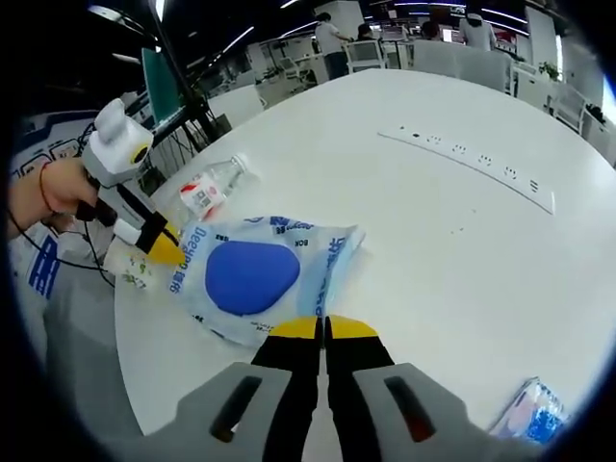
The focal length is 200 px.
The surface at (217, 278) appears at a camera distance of 7.0in.
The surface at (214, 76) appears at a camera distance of 145.6in.
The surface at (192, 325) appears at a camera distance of 6.4in.
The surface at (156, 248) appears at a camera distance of 6.4in.
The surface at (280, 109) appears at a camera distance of 20.8in.
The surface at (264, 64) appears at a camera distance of 156.4in.
